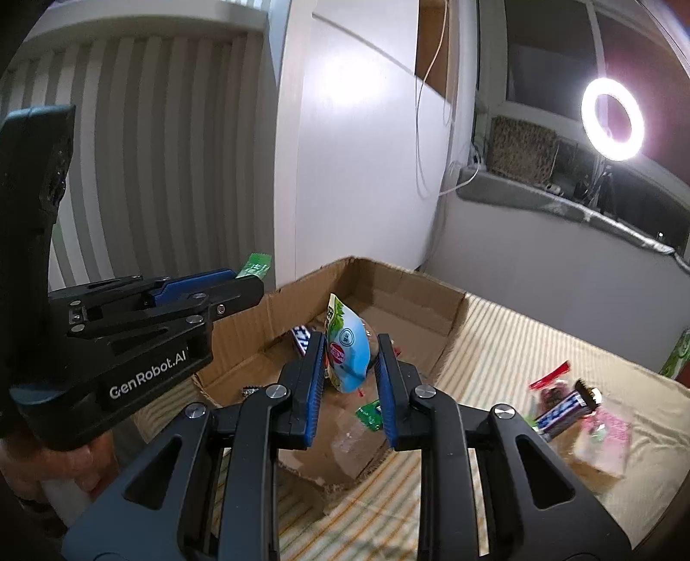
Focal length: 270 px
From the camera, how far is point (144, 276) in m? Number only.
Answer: 0.287
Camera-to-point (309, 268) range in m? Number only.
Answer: 0.364
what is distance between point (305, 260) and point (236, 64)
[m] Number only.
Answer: 0.288
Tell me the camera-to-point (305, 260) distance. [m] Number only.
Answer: 0.353
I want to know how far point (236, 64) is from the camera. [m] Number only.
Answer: 0.240
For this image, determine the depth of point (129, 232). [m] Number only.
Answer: 0.250
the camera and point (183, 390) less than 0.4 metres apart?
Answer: Yes
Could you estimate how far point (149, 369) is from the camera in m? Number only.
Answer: 0.060
